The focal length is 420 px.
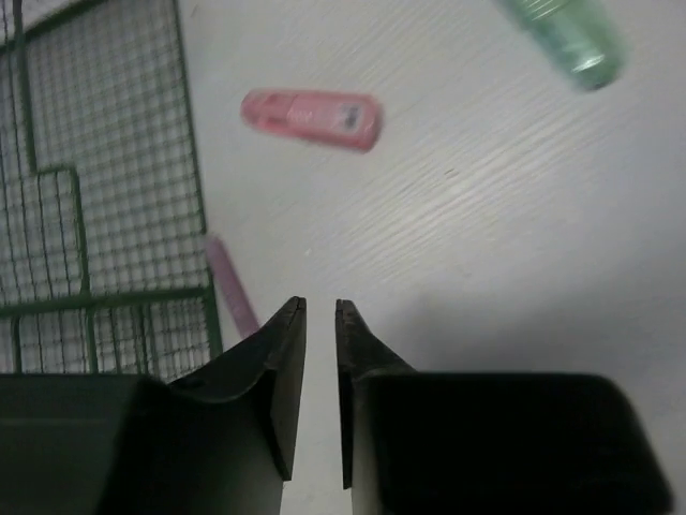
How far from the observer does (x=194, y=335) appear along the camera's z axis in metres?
0.280

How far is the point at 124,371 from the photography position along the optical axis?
304 millimetres

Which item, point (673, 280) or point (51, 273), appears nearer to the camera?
point (673, 280)

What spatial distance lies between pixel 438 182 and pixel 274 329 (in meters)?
0.140

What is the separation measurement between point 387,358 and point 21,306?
0.375m

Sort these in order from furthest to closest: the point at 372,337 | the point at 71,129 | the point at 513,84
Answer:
the point at 71,129 > the point at 513,84 > the point at 372,337

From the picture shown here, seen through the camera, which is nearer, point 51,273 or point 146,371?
point 146,371

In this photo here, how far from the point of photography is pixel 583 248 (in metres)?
0.193

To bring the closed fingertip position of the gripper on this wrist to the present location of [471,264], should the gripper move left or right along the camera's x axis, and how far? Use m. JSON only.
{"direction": "right", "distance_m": 0.074}

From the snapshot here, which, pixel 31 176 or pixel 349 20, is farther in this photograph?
pixel 31 176

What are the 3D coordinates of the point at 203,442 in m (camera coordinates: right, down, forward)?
(-0.016, 0.022, 0.050)

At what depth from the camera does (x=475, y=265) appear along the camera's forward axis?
212 mm

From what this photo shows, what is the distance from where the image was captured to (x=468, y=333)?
0.701 ft

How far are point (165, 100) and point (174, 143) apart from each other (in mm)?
31

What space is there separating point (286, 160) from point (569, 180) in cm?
15.1

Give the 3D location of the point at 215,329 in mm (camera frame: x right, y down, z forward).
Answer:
(-77, 44, 273)

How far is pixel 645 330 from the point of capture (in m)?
0.184

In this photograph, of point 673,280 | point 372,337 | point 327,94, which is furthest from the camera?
point 327,94

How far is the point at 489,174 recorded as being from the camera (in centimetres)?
20.8

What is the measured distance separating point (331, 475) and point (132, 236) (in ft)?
0.687

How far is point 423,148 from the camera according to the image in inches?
8.67

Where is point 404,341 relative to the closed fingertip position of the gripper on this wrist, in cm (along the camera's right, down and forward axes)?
(4.3, 2.6, 7.7)

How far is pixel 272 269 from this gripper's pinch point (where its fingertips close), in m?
0.113

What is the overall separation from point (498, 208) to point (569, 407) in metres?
0.189

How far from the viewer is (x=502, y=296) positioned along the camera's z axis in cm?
20.7

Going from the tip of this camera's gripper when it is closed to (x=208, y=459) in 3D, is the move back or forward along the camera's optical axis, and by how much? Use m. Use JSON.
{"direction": "back", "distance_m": 0.097}

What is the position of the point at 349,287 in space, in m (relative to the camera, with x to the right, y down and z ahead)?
(0.008, 0.014, 0.238)
